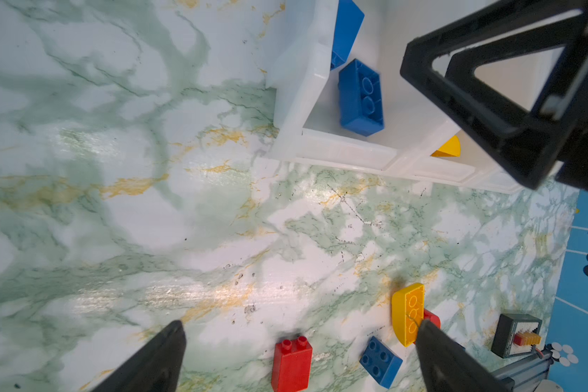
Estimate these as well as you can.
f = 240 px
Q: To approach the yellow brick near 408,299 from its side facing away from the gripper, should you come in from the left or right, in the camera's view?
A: right
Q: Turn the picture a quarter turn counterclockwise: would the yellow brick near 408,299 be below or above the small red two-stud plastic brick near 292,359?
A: above
